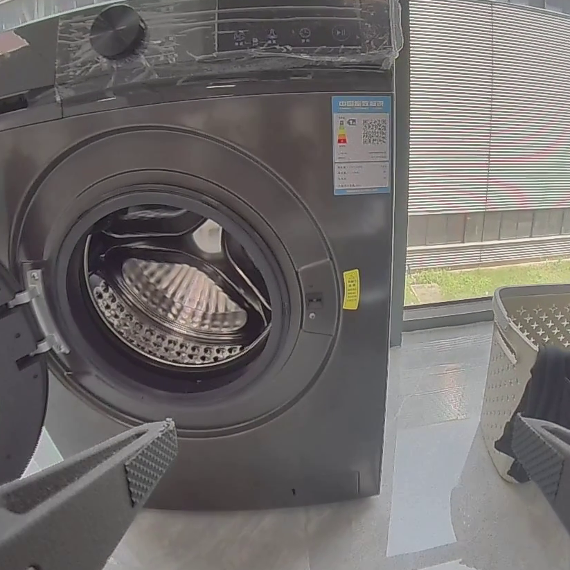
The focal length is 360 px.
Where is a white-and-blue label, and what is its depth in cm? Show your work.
Position in the image: (362, 118)
Opposite edges: (361, 95), (363, 193)
Size in the image = sqrt((363 - 361)**2 + (193 - 95)**2) = 98 px
True size ~ 11.0 cm
Distance = focal length * true size / size in the image = 360 * 11.0 / 98 = 40.4 cm
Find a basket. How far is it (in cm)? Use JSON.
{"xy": [533, 317], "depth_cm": 73.0}
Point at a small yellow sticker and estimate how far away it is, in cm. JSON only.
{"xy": [348, 276], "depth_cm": 44.1}
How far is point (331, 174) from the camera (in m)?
0.40
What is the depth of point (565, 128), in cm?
109.4
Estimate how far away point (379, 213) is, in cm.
42.2
